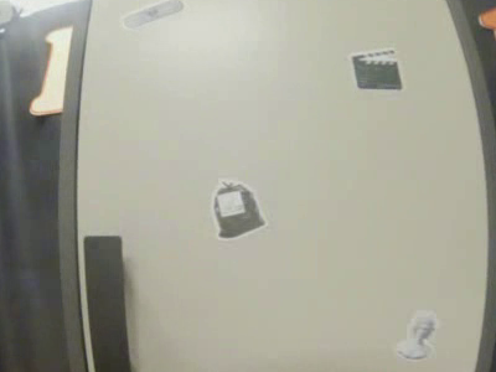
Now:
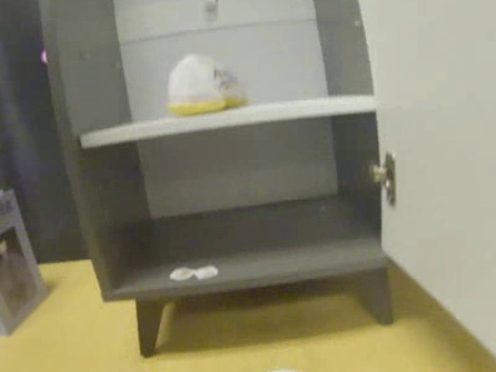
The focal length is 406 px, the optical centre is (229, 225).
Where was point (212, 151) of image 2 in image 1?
out of view
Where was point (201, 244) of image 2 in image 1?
out of view
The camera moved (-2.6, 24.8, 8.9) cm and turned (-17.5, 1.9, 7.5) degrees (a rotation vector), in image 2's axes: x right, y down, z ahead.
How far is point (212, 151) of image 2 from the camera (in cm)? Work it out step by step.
Match in image 1: out of view, so can't triangulate
Depth by eye ≈ 68.4 cm
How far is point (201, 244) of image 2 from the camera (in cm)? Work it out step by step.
Match in image 1: out of view, so can't triangulate
Depth by eye ≈ 56.9 cm
